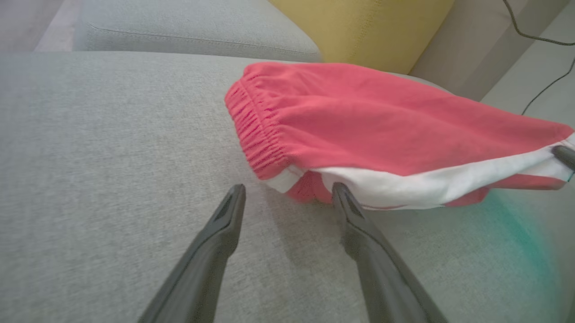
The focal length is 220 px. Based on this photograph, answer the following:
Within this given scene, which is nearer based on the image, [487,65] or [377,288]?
[377,288]

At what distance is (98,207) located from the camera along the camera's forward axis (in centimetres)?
12.0

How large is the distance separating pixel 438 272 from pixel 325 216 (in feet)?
0.307

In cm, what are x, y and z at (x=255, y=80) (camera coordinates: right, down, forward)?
(-1.7, -4.1, 12.3)

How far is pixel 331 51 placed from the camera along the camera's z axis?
62.0cm

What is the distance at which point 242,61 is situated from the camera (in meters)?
0.312

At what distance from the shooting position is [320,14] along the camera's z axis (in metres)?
0.635

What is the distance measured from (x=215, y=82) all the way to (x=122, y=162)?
0.445 ft

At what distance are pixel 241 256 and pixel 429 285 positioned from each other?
130 millimetres

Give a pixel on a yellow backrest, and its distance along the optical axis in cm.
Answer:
(368,26), 54.2 cm

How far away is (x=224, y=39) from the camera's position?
18.18 inches

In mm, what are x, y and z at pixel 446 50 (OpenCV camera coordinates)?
(458, -299, 612)

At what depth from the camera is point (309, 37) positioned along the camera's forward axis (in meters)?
0.678

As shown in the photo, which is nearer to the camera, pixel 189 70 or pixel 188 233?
pixel 188 233

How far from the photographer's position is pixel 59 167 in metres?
0.129

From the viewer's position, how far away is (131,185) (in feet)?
0.439

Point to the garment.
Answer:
[382, 130]

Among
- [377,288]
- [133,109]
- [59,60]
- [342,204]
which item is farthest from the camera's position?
[59,60]
